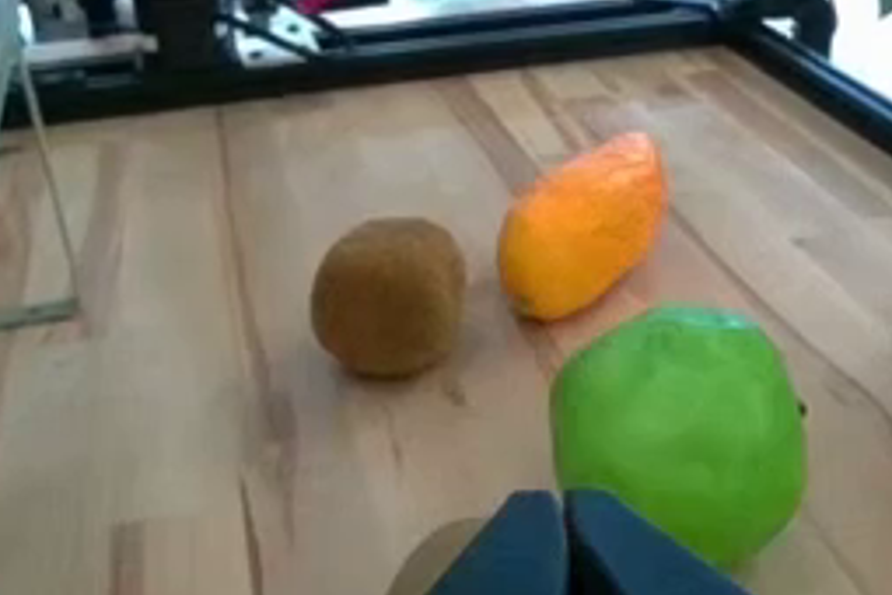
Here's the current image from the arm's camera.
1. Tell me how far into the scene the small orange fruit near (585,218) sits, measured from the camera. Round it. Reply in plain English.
Measured from the camera, the small orange fruit near (585,218) is 47 cm away.
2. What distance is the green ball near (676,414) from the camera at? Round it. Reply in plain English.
The green ball near (676,414) appears at a camera distance of 31 cm.
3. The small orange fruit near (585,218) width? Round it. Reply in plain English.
To grasp the small orange fruit near (585,218), the gripper must open about 5 cm.
